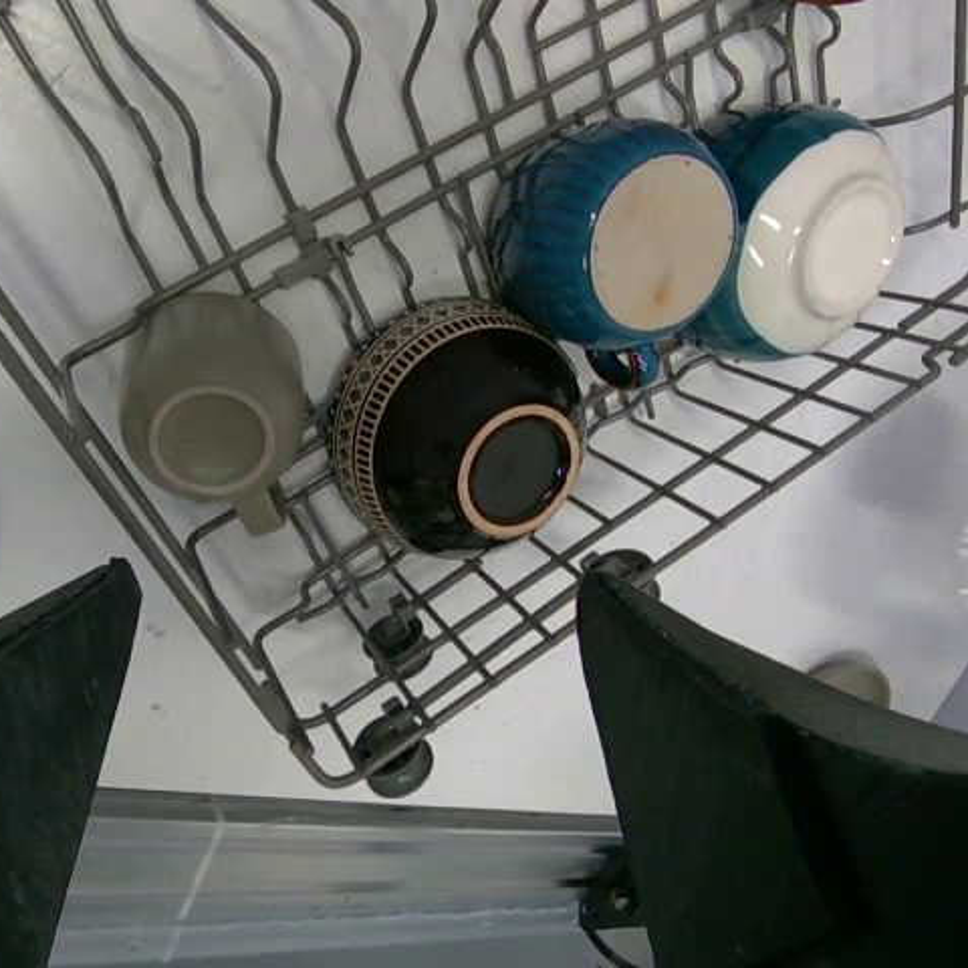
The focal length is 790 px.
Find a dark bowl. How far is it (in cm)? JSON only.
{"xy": [454, 442], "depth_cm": 28.7}
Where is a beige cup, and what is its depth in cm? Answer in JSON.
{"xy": [212, 412], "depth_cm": 24.9}
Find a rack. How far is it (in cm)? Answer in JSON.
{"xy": [370, 222], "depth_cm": 30.6}
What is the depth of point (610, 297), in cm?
28.2
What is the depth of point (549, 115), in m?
0.32
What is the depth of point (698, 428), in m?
0.43
